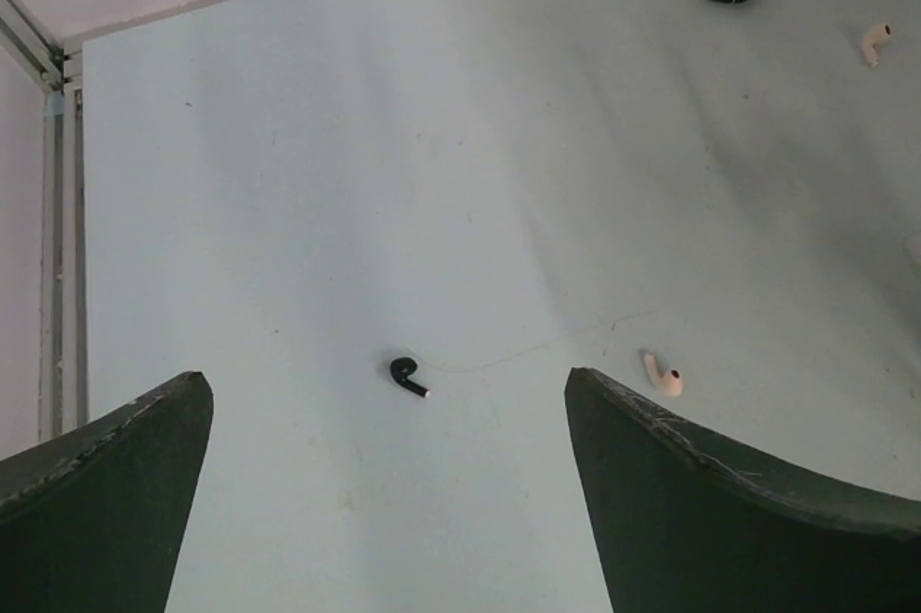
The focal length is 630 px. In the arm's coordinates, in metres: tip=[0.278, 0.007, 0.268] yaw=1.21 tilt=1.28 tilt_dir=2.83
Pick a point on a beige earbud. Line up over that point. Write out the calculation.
Beige earbud: at (667, 382)
Going straight down, the gripper lands at: (457, 500)
Error right in the picture: about 0.135 m
Error up in the picture: about 0.068 m
Picture right, in the arm's axes = (cos(yaw), sin(yaw)) = (cos(1.21), sin(1.21)) = (0.353, 0.936)
Picture up, in the arm's axes = (-sin(yaw), cos(yaw)) = (-0.936, 0.353)
Move = error right * picture right + error up * picture up = 0.135 * (0.353, 0.936) + 0.068 * (-0.936, 0.353) = (-0.016, 0.150) m
Goal = tip + move = (0.278, 0.007) + (-0.016, 0.150) = (0.262, 0.157) m
Distance to move = sqrt((-0.016)^2 + 0.150^2) = 0.151 m
Lined up before moving (within 0.02 m)? 0.151 >= 0.02, so no
